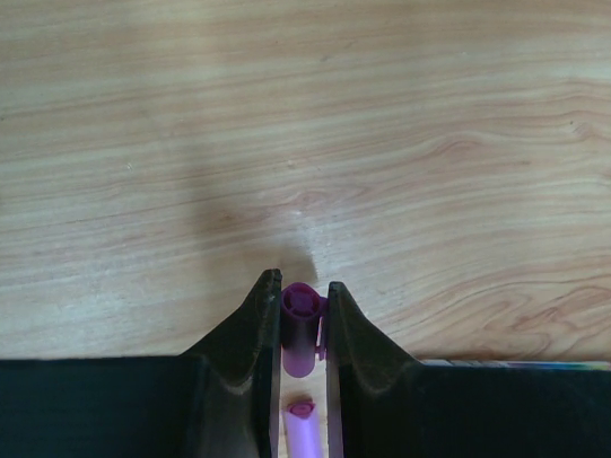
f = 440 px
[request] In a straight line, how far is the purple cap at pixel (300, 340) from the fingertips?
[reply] 24 mm
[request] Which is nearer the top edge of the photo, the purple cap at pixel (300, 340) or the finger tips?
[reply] the finger tips
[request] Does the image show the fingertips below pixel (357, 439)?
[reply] no
